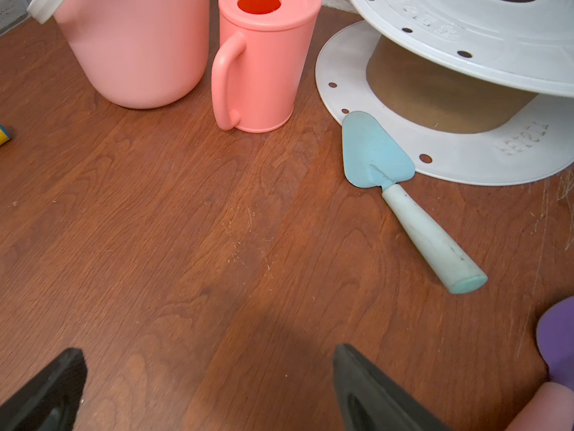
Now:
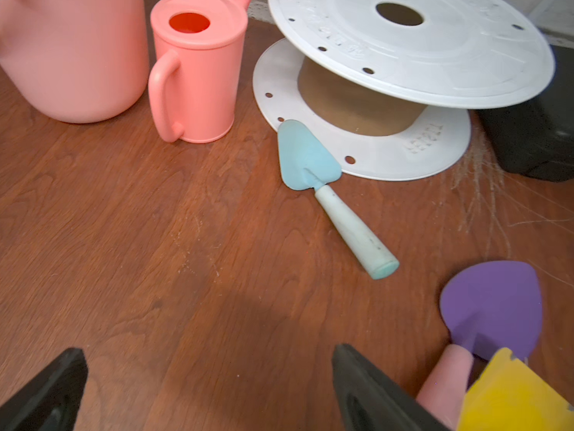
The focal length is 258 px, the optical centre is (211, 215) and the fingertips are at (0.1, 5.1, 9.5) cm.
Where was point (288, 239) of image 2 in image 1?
[348, 239]
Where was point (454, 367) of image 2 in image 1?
[554, 409]
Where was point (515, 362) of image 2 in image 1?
out of view
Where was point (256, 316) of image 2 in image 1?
[308, 317]
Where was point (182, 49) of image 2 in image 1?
[249, 31]
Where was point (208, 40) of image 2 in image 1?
[278, 21]
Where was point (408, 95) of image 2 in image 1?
[515, 81]
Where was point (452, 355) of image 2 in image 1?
[551, 395]
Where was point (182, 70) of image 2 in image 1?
[247, 53]
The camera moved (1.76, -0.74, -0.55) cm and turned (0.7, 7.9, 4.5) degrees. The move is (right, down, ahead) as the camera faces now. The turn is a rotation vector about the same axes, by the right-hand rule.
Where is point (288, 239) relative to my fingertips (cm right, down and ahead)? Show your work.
Match in image 1: (348, 239)
Lens distortion: small
Without the rotation = (348, 239) rotated by (-0.7, -7.9, -4.5) degrees = (307, 232)
Parallax in x = 307 − 288 = 19 px
Pixels from centre = 307 − 211 = 96 px
Depth = (focal length × move right − pixels from centre × move ahead) ÷ parallax = (258 × 1.76 − 96 × (-0.55)) ÷ 19 = (454.08 − (-52.8)) ÷ 19 = 506.88 ÷ 19 = 26.7 cm
Right of the camera ≈ 8.0 cm
Down from the camera ≈ 2.3 cm
Offset = (right, down, depth) − fingertips = (8.0, 2.3, 26.7) − (0.1, 5.1, 9.5) = (7.9, -2.8, 17.2) cm
Would the fingertips close on that exact spot? no
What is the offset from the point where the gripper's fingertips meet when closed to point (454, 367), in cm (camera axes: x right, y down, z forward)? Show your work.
Match in image 1: (554, 409)
Lens distortion: small
Without the rotation = (554, 409) rotated by (-0.7, -7.9, -4.5) degrees = (484, 362)
Parallax in x = 484 − 454 = 30 px
Pixels from centre = 484 − 211 = 273 px
Depth = (focal length × move right − pixels from centre × move ahead) ÷ parallax = (258 × 1.76 − 273 × (-0.55)) ÷ 30 = (454.08 − (-150.15)) ÷ 30 = 604.23 ÷ 30 = 20.1 cm
Right of the camera ≈ 19.0 cm
Down from the camera ≈ 11.1 cm
Offset = (right, down, depth) − fingertips = (19.0, 11.1, 20.1) − (0.1, 5.1, 9.5) = (18.9, 6.0, 10.6) cm
Would the fingertips close on that exact spot? no
